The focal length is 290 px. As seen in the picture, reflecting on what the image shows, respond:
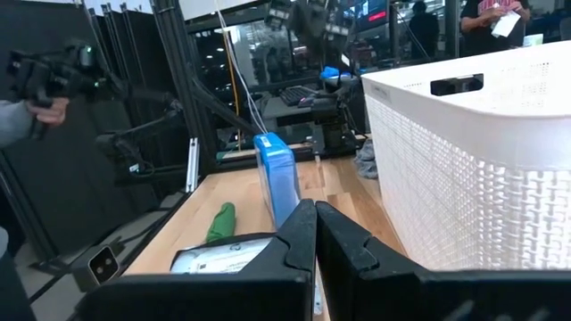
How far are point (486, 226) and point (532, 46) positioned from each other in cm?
42.2

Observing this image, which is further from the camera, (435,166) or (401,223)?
(401,223)

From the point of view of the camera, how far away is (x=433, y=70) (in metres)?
0.44

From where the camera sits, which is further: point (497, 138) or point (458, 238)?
point (458, 238)

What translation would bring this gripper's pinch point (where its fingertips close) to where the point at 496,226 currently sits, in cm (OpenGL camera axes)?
(9.4, -1.5, -3.6)

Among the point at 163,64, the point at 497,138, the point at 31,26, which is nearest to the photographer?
the point at 497,138

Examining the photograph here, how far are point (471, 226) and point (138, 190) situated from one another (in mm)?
3036

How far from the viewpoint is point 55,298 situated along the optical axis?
6.076 ft

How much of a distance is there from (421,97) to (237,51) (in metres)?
3.79

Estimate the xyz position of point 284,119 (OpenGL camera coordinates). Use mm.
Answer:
(-30, 175, -1247)

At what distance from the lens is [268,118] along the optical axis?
4.151 feet

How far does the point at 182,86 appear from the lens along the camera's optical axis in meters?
0.73

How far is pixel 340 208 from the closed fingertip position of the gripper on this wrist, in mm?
416

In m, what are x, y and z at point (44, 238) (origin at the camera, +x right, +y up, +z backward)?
(-1.792, -0.565, -2.077)

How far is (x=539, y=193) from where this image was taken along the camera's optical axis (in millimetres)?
127

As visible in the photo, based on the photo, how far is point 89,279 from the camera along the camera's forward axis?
37.7cm

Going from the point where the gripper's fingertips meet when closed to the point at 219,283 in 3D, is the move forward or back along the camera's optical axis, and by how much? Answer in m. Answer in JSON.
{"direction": "back", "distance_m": 0.074}

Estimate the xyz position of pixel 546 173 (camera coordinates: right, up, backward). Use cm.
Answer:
(10.9, -0.5, -12.2)

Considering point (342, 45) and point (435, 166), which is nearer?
point (435, 166)

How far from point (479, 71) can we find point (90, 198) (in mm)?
2758

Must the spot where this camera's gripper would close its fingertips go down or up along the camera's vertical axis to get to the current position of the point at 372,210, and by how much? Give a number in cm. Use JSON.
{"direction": "down", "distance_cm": 6.6}

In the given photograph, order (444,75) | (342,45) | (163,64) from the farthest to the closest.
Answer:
(163,64) → (342,45) → (444,75)

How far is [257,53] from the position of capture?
363.0cm

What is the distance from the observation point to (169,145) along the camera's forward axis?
9.550 feet

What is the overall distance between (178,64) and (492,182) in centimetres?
73.7

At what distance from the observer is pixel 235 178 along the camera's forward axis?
0.75 metres

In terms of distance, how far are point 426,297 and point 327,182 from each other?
59.5 centimetres
